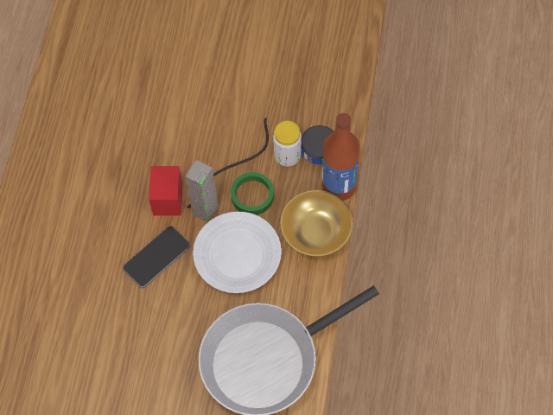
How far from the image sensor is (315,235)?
8.302 feet

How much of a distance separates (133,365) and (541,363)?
1.407 metres

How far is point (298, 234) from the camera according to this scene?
8.305 feet

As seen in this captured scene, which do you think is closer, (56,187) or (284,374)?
(284,374)

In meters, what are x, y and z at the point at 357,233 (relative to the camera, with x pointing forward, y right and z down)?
(3.519, 0.245, 0.077)

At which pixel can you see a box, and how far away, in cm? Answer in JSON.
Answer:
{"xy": [201, 190], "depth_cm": 240.7}

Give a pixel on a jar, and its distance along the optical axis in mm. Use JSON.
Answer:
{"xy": [287, 143], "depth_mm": 2509}

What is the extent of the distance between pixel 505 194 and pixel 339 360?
29.10 inches

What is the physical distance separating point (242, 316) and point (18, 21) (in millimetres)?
1842

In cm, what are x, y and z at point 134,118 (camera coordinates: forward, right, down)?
(266.8, -32.7, -20.6)

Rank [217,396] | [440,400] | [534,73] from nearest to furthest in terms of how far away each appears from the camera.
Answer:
[217,396] → [440,400] → [534,73]

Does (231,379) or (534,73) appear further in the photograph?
(534,73)

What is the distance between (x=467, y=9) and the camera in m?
3.852

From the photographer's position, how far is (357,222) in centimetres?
353.4

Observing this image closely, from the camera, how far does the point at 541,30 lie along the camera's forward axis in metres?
3.813

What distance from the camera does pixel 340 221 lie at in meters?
2.531

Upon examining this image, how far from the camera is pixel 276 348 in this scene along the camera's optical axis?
7.951 feet

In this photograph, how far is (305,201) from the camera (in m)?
2.543

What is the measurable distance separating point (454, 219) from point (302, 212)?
43.20 inches
